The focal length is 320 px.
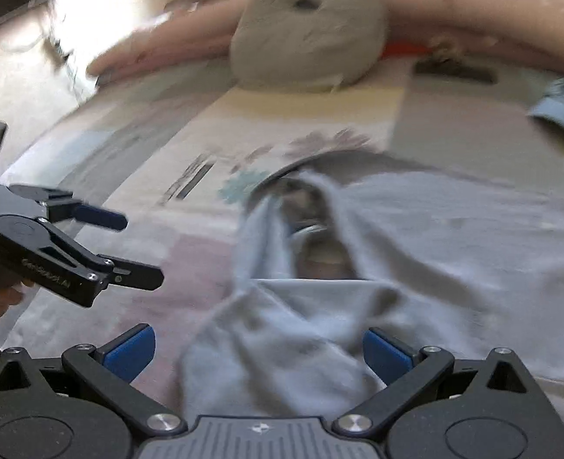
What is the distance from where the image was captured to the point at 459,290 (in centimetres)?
21.0

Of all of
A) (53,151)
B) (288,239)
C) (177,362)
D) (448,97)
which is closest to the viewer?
(177,362)

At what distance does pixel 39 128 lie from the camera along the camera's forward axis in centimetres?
136.4

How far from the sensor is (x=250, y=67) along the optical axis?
584 mm

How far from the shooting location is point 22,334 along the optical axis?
0.286 metres

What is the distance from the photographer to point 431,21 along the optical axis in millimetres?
537

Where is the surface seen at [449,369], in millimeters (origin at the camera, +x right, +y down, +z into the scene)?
(47, 37, 74)

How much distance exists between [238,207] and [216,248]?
6.1 centimetres

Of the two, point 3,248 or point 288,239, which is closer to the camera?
point 3,248

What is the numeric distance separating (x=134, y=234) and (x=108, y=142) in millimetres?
373

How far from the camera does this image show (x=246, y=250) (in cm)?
28.4

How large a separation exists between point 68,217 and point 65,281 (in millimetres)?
130

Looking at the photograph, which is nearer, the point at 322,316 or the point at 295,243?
the point at 322,316

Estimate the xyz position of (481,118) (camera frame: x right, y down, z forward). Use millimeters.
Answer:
(285, -162, 379)

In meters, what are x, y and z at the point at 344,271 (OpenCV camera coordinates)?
(0.051, 0.034, 0.257)

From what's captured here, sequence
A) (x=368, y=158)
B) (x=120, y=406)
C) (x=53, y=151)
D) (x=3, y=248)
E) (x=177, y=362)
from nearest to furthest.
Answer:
(x=120, y=406) → (x=3, y=248) → (x=177, y=362) → (x=368, y=158) → (x=53, y=151)

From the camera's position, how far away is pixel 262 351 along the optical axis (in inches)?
6.45

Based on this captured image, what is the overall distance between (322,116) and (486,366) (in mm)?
439

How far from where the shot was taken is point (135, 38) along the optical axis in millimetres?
922

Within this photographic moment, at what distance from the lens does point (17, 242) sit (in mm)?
142

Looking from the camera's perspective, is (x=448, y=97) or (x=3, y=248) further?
(x=448, y=97)

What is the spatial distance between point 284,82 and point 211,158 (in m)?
0.228

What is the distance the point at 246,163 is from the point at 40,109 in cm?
170.1
